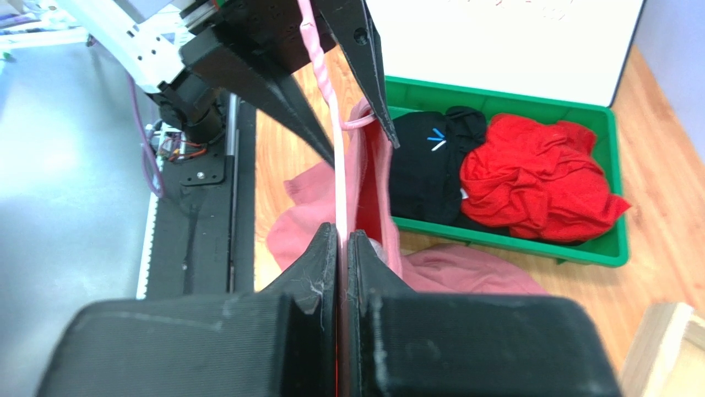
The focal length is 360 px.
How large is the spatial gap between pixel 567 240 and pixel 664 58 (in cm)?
41.0

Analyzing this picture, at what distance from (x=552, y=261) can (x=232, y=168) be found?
50.6 cm

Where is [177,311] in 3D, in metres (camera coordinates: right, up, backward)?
(-0.016, -0.011, -0.034)

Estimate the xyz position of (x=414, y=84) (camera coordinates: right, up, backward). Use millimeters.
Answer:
(105, 178, -558)

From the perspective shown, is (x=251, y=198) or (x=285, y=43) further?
(x=251, y=198)

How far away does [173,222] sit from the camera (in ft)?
1.784

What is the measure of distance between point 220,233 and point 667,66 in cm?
79.2

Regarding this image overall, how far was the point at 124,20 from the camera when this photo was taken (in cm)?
41.0

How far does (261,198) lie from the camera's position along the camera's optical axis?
560 mm

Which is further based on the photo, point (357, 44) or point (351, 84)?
point (351, 84)

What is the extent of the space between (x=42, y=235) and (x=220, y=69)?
57.7cm

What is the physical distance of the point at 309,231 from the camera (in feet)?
1.591

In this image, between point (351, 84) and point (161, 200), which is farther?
point (351, 84)

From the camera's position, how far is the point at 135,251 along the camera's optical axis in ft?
1.735

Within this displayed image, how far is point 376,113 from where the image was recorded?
214mm

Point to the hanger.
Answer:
[337,166]

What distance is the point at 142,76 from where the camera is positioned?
44.5cm

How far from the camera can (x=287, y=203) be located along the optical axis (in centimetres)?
55.5
